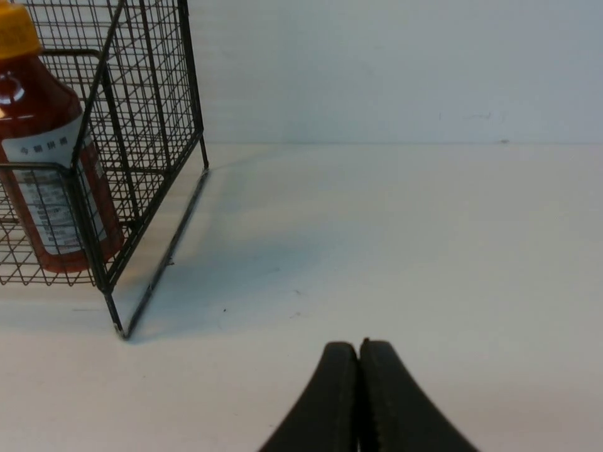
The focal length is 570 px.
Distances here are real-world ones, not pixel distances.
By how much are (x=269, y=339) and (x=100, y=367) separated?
9.9cm

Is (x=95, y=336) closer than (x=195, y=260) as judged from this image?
Yes

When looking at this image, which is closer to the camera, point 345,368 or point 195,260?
point 345,368

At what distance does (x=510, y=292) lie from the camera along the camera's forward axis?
37.3cm

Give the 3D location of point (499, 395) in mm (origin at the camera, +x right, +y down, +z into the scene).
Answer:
(107, 92, 302)

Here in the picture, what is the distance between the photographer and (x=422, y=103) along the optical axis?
0.557 metres

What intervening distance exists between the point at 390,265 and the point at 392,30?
23.6 centimetres

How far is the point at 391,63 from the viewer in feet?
1.764

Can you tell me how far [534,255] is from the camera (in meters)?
0.406

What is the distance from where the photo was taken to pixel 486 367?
31.9cm

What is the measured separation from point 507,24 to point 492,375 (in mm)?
335

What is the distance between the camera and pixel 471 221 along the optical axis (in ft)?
1.480

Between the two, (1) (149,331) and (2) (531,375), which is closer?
(2) (531,375)

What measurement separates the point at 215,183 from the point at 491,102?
0.908 ft

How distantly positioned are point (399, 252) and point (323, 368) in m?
0.326

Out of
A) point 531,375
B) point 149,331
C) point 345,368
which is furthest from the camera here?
point 149,331

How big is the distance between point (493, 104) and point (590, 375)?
1.032ft

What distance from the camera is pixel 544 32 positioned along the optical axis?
503mm

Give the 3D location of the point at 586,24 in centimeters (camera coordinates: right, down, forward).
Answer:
(25.3, -17.8, 49.5)

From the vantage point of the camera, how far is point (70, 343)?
362 mm

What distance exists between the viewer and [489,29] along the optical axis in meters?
0.508

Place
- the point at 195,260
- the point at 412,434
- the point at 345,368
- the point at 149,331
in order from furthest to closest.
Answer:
the point at 195,260 > the point at 149,331 > the point at 345,368 > the point at 412,434

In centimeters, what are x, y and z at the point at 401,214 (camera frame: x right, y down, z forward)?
(8.2, -1.0, 46.6)
